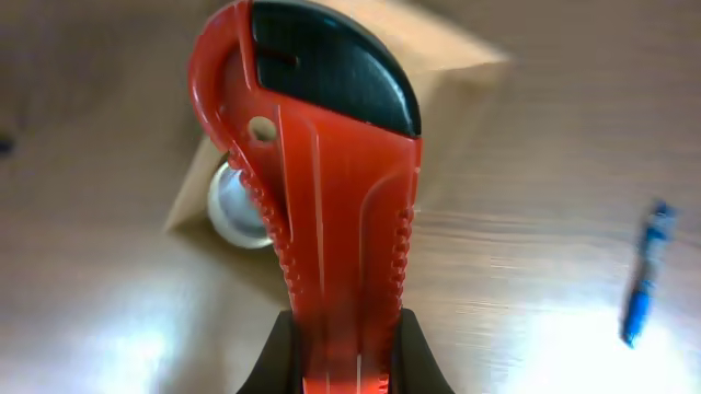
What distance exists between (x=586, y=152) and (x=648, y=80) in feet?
0.274

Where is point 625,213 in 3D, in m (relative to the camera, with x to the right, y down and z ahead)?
(0.273, 0.018, 0.345)

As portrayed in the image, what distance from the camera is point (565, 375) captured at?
36.9cm

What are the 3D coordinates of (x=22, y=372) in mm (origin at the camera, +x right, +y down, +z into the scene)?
(-478, 261, 520)

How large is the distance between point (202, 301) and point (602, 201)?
18.32 inches

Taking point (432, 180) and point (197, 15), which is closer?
point (432, 180)

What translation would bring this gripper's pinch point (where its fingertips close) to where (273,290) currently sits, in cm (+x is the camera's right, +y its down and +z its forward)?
(-8.9, 7.9, 33.2)

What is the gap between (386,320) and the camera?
77mm

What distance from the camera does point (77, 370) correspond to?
499 millimetres

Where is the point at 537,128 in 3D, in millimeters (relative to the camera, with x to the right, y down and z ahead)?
(190, -67, 354)

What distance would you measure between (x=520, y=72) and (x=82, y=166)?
21.40 inches

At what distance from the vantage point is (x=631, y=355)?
355mm

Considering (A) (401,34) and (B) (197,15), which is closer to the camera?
(A) (401,34)

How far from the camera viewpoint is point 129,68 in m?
0.441

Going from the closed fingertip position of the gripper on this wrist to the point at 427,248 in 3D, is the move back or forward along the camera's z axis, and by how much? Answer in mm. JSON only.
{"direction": "forward", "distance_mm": 291}

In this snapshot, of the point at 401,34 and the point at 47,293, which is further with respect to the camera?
the point at 47,293

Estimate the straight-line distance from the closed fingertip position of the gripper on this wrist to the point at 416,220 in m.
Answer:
0.301

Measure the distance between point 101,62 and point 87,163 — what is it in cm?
13.2

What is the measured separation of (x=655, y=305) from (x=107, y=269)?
0.638 m

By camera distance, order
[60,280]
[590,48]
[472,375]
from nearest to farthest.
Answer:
[590,48]
[472,375]
[60,280]

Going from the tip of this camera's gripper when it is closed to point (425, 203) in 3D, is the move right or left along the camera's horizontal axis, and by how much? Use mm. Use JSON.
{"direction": "right", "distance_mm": 84}

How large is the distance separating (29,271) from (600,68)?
2.466ft

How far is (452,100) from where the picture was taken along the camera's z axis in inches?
14.48

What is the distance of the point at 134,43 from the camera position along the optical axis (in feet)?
1.433

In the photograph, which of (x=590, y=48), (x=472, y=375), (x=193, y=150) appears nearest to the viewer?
(x=590, y=48)

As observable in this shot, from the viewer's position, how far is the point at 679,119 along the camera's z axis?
329mm

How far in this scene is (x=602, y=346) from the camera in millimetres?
359
